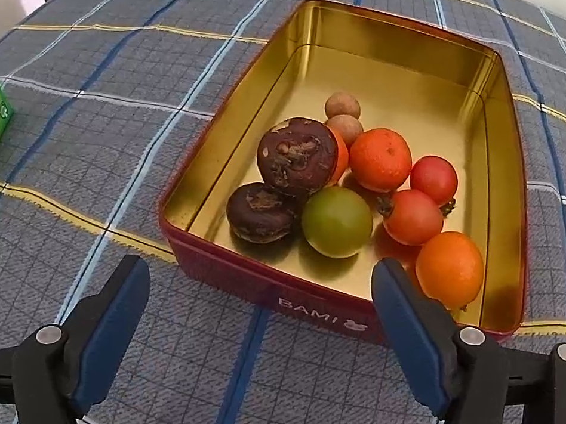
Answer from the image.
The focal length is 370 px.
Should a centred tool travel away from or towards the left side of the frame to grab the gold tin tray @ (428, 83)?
away from
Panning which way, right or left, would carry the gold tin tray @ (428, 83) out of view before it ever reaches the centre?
left
